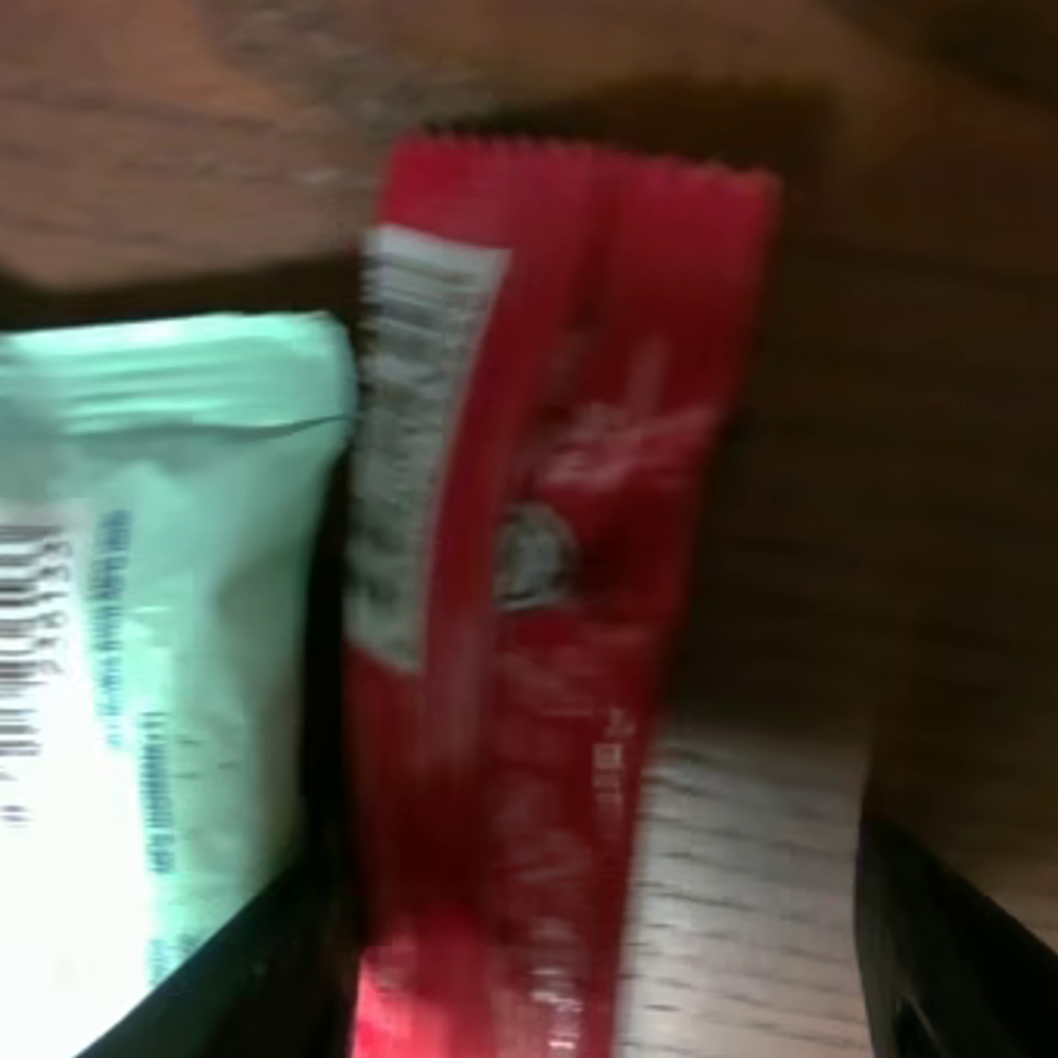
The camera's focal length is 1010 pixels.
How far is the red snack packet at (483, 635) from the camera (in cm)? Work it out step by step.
True size: about 2.6 cm
Endpoints: (348, 613), (661, 664)
Size in the image = sqrt((661 - 348)^2 + (664 - 613)^2) = 317 px
Distance = focal length * true size / size in the image = 1010 * 2.6 / 317 = 8.3 cm
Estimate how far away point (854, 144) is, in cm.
8.0
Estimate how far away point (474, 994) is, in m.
0.091
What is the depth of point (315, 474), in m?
0.079
